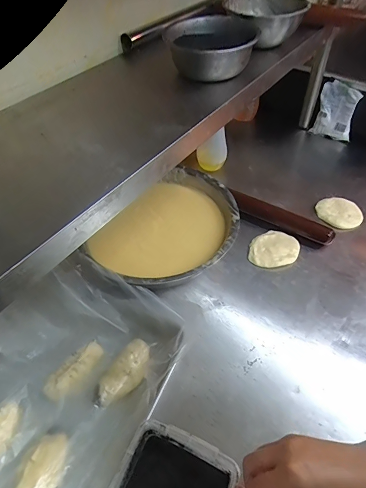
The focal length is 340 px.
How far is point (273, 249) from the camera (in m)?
0.708
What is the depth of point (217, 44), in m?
0.595
